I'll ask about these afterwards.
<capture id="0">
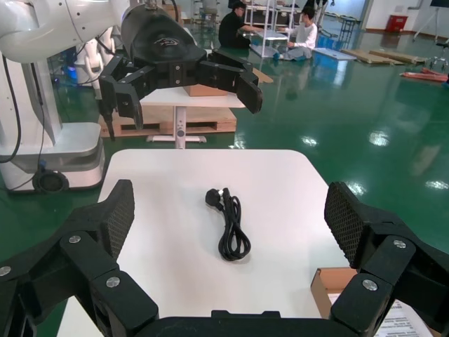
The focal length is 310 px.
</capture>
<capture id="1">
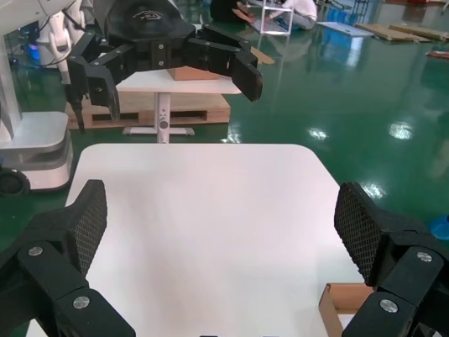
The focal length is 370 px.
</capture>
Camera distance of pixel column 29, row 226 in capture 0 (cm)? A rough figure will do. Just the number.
165
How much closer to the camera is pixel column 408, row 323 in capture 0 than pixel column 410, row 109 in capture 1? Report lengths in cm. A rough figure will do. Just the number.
258
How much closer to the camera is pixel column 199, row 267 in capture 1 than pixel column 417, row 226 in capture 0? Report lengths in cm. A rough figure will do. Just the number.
121
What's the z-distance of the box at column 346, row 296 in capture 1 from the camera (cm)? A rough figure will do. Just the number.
54
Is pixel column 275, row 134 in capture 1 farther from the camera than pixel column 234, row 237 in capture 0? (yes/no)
Yes.
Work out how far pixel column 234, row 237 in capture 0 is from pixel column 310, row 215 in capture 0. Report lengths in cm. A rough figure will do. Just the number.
19
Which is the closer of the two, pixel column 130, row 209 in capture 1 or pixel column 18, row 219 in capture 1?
pixel column 130, row 209 in capture 1
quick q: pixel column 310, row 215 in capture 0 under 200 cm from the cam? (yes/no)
Yes.
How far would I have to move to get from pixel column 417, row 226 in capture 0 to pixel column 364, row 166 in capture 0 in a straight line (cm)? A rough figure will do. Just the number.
64
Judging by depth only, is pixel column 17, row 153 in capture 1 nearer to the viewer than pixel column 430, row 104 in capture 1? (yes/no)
Yes.
